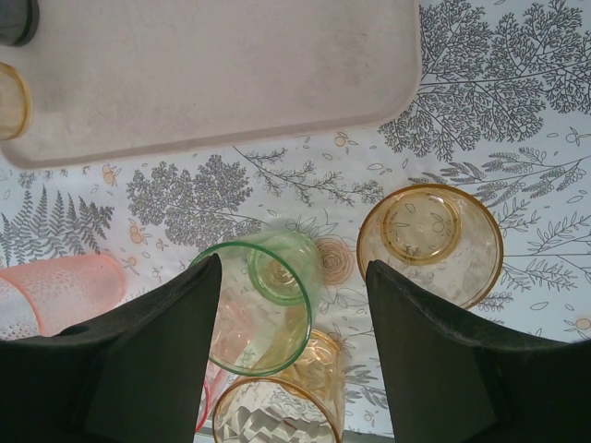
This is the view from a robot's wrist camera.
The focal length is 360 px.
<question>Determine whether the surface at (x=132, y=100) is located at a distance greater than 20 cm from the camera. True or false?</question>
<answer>true</answer>
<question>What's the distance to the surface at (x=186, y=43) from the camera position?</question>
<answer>28.3 cm</answer>
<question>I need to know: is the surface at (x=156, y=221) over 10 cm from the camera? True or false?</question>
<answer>true</answer>
